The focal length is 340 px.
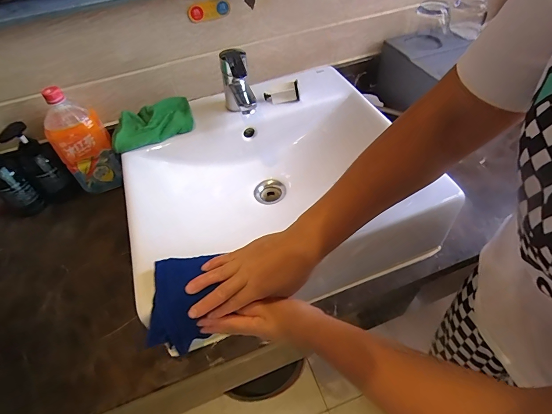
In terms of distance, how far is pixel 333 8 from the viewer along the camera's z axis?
710 mm

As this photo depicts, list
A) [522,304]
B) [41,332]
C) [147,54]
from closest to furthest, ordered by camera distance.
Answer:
1. [522,304]
2. [41,332]
3. [147,54]

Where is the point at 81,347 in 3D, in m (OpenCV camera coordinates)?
(-0.288, 0.208, 0.502)

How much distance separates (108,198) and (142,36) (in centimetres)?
32.2

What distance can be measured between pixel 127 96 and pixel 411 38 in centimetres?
64.2

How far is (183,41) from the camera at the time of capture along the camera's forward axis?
64.9 cm

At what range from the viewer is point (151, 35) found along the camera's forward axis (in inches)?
24.76

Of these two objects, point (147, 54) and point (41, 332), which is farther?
point (147, 54)

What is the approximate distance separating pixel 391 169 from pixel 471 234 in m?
0.336

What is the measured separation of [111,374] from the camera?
473 mm

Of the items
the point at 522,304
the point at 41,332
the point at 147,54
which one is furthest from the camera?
the point at 147,54

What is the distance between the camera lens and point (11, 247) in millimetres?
655

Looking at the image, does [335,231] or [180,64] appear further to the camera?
[180,64]

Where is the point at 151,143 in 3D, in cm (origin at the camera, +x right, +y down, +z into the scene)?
(-22.1, -11.3, 60.0)

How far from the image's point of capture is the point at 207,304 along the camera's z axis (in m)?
0.390

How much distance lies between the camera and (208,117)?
634 millimetres

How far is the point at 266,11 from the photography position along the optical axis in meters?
0.666

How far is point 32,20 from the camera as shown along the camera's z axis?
0.534m

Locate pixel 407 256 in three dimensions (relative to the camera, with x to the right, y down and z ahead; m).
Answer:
(0.217, 0.081, 0.548)

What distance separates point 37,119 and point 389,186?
68.9cm

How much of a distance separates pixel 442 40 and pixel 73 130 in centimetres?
78.0

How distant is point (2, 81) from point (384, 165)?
663 mm

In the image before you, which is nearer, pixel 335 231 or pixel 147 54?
pixel 335 231
